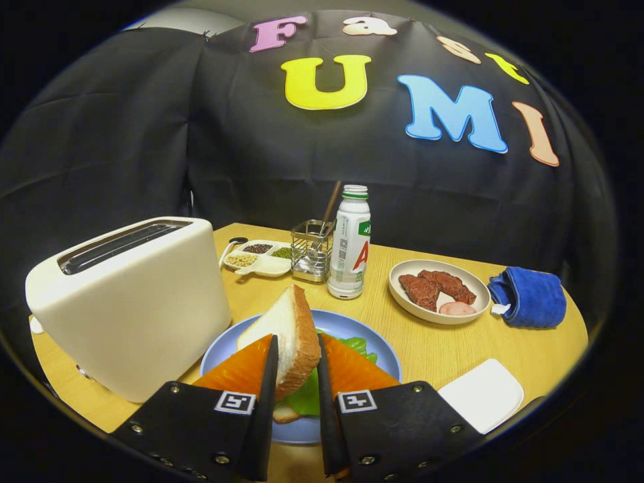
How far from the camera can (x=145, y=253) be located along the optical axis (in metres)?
0.133

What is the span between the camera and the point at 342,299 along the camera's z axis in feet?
1.192

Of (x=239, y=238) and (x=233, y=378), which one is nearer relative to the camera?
(x=233, y=378)

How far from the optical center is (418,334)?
0.274 meters

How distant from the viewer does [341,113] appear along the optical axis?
563 mm

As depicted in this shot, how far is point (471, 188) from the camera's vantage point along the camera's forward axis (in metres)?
0.529

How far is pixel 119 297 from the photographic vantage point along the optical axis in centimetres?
10.3

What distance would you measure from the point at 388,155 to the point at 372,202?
17.3cm

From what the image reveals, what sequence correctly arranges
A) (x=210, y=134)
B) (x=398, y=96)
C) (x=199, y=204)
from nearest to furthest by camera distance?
(x=398, y=96)
(x=210, y=134)
(x=199, y=204)

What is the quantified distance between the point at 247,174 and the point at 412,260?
2.012 ft

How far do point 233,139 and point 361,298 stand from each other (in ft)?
2.408

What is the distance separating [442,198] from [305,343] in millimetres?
627

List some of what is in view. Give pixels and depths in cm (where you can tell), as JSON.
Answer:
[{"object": "blue plate", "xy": [357, 325], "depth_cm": 25.2}, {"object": "white bottle", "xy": [349, 243], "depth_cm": 32.3}, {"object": "blue cloth", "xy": [528, 296]}, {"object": "white tray", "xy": [482, 394]}, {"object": "metal utensil holder", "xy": [312, 251], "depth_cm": 40.8}, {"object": "white toaster", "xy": [133, 302], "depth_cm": 11.6}]

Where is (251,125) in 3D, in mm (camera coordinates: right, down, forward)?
(-234, -469, 639)

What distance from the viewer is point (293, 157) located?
646mm

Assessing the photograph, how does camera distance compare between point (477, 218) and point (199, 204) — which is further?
point (199, 204)

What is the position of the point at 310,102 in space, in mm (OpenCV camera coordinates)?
(-21, -511, 571)

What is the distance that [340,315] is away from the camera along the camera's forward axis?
0.873ft
